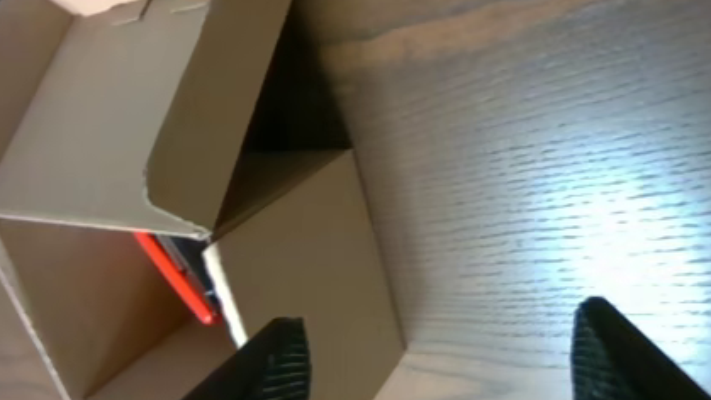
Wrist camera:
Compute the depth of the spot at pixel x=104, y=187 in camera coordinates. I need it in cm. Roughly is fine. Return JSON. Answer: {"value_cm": 26}
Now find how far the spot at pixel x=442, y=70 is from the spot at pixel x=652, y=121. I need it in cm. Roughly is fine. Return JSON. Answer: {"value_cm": 9}
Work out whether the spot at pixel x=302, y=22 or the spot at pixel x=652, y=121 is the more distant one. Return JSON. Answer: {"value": "spot at pixel x=302, y=22"}
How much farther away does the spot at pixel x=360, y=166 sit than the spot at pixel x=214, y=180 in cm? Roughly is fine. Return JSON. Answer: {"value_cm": 7}
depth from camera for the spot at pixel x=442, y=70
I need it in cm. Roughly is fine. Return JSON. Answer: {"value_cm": 24}
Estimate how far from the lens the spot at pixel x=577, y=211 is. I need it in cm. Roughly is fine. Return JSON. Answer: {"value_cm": 23}
